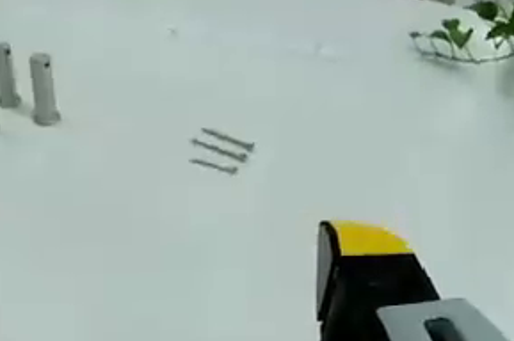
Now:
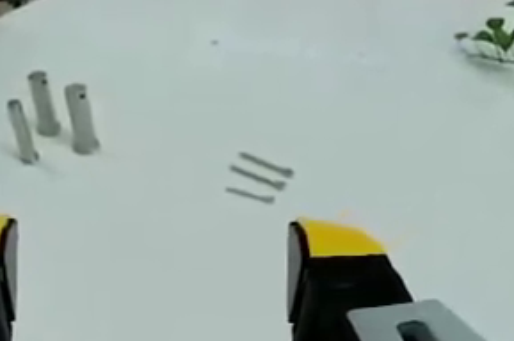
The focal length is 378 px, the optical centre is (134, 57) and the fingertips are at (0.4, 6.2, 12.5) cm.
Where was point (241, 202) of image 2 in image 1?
[204, 173]
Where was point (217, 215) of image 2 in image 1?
[181, 188]
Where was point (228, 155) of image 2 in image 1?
[190, 130]
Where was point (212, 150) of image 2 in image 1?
[173, 125]
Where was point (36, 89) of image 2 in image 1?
out of view
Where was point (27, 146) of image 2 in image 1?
out of view
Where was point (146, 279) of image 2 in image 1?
[114, 245]
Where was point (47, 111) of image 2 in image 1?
[8, 83]
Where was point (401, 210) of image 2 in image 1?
[362, 186]
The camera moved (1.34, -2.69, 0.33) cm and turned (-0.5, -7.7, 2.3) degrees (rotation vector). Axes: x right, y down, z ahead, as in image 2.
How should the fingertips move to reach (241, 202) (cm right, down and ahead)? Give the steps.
Same point in image 1: (204, 173)
Lens distortion: too large to triangulate
Depth by eye ≈ 26.8 cm
Right of the camera ≈ 8.3 cm
Down from the camera ≈ 11.3 cm
Offset = (right, down, depth) - fingertips = (8.3, 11.3, 26.8) - (0.4, 6.2, 12.5) = (7.9, 5.1, 14.3) cm
Would the fingertips close on that exact spot? no
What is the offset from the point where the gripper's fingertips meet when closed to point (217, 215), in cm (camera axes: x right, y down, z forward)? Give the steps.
Same point in image 1: (181, 188)
Lens distortion: too large to triangulate
Depth by eye ≈ 25.9 cm
Right of the camera ≈ 6.2 cm
Down from the camera ≈ 11.8 cm
Offset = (right, down, depth) - fingertips = (6.2, 11.8, 25.9) - (0.4, 6.2, 12.5) = (5.8, 5.6, 13.4) cm
Would the fingertips close on that exact spot? no
